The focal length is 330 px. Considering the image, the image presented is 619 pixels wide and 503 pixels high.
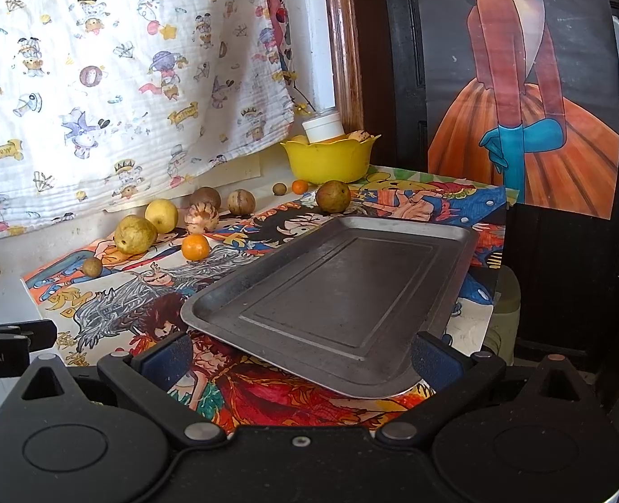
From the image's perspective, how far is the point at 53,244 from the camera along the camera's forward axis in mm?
414

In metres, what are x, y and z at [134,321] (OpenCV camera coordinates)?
(-0.151, 0.061, 0.259)

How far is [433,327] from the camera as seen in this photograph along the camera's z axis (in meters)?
0.228

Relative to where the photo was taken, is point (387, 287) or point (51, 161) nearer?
point (387, 287)

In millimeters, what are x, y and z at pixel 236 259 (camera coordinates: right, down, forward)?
(-87, 10, 397)

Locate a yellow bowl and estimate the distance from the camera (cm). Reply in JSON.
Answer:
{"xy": [327, 162], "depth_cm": 66.4}

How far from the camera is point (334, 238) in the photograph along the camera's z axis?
436 mm

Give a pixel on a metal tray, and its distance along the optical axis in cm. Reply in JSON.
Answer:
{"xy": [343, 285], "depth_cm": 32.2}

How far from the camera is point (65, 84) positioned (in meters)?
0.334

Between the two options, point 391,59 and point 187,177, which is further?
point 391,59

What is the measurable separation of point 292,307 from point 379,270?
0.106 metres

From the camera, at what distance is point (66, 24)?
307mm

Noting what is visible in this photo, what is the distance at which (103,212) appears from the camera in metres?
0.478

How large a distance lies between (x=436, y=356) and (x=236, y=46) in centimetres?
69.8

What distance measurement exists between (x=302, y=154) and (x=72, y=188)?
17.53 inches

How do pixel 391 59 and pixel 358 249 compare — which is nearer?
pixel 358 249

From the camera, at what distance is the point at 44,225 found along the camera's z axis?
1.235 feet

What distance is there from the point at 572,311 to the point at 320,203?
0.919 meters

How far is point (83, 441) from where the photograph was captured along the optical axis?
0.143 ft
